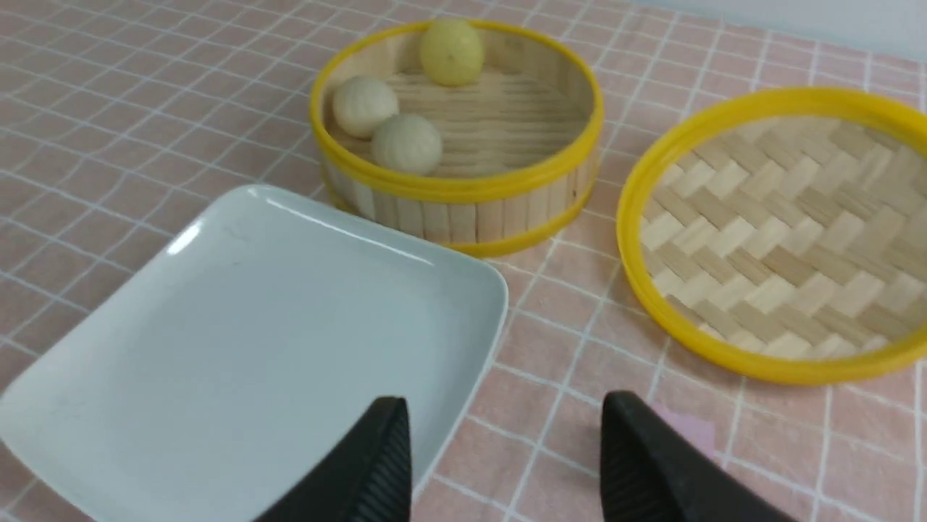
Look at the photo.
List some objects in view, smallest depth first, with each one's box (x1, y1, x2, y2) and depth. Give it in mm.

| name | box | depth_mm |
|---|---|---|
| white square plate | [0, 186, 508, 522] | 403 |
| woven bamboo steamer lid | [618, 88, 927, 384] | 454 |
| round bun | [372, 114, 442, 175] | 466 |
| round bun | [332, 75, 399, 139] | 504 |
| yellow rimmed bamboo basket | [309, 20, 604, 257] | 506 |
| round bun | [419, 18, 485, 87] | 552 |

